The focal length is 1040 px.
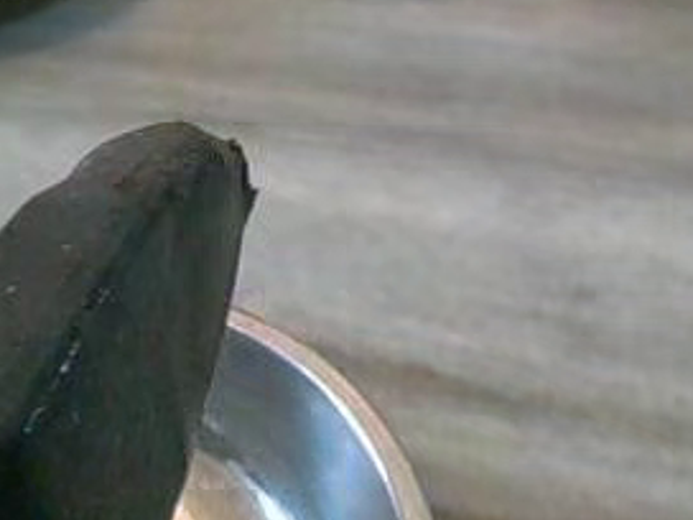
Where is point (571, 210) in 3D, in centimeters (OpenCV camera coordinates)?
(6.3, -1.3, 28.3)

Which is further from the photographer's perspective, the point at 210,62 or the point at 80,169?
the point at 210,62

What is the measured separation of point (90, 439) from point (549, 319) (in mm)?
191

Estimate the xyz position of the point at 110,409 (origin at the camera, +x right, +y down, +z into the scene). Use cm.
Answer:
(-1.5, 0.9, 7.4)

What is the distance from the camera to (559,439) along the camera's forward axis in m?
0.22

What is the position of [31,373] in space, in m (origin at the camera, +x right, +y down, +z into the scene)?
(-0.018, 0.006, 0.066)

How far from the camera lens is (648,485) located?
0.703 ft

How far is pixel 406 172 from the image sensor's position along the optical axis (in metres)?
0.30

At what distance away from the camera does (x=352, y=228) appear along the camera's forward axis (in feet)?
0.92

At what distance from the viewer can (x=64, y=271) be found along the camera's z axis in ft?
0.24

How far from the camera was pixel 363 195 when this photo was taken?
29.2 cm

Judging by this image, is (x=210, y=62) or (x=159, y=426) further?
(x=210, y=62)

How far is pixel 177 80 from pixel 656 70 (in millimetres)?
160

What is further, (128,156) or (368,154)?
(368,154)

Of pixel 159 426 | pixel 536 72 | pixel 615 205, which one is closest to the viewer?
pixel 159 426

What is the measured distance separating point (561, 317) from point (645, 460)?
0.147 ft

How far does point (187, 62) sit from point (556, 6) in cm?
13.8

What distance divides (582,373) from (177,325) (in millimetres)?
169

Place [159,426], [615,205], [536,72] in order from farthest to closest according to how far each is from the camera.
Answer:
[536,72] > [615,205] > [159,426]

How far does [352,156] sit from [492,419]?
0.345ft

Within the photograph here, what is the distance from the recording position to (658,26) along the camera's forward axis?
14.51 inches

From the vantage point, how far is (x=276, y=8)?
1.248 feet

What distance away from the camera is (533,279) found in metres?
0.26
